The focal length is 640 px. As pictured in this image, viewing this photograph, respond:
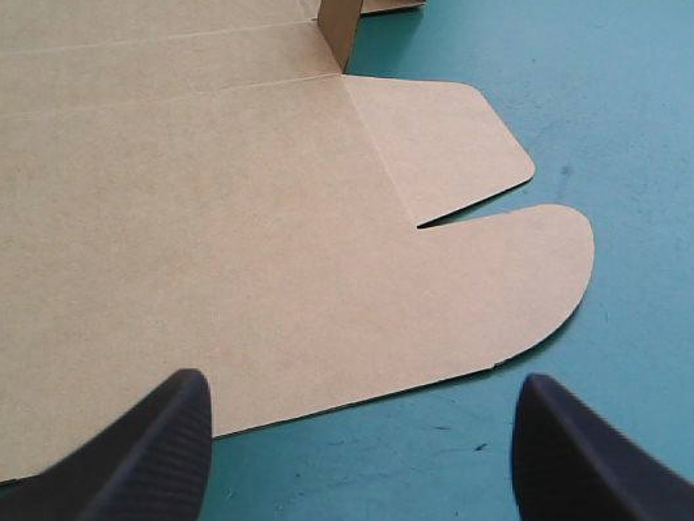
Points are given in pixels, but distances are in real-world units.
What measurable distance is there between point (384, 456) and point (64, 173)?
0.267 metres

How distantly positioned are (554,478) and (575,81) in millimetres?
454

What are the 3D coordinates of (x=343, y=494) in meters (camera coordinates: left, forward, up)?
(0.002, 0.265, -0.095)

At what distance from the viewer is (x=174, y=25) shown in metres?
0.543

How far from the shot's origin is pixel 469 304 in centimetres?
33.5

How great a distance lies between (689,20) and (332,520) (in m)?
0.545

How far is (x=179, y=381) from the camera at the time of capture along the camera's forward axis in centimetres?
11.1

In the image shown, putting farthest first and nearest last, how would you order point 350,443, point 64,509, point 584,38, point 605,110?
point 584,38 > point 605,110 > point 350,443 > point 64,509

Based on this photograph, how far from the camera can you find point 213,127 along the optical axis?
1.450 feet

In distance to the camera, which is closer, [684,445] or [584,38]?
[684,445]

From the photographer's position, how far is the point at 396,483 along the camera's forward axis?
0.269 meters

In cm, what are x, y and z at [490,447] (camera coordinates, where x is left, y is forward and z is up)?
(-6.2, 28.1, -8.1)

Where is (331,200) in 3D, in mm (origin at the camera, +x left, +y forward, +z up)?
(10, 391, 37)

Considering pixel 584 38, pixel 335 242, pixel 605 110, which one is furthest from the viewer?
pixel 584 38

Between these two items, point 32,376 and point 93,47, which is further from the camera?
point 93,47

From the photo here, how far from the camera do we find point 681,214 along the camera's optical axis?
39.1 centimetres

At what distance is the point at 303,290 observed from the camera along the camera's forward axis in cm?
33.9

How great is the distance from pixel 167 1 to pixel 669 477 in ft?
1.929

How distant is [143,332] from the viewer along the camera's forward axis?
0.318 m

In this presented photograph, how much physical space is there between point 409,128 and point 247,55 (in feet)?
0.511

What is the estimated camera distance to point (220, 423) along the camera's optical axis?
284mm

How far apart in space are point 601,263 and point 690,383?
8.0 centimetres
